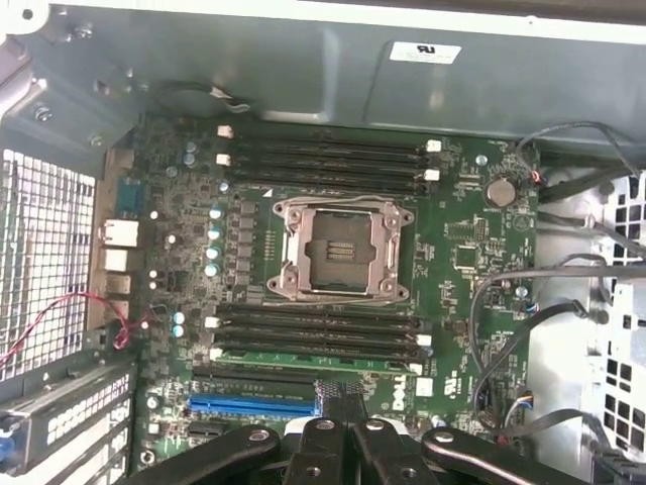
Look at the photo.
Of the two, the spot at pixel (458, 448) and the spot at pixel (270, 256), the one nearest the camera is the spot at pixel (458, 448).
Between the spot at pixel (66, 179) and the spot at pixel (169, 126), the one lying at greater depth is the spot at pixel (169, 126).
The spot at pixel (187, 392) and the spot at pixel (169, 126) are 0.20 m apart.
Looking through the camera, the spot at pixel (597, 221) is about 0.31 m away.
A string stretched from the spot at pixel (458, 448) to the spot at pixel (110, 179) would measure 0.27 m.
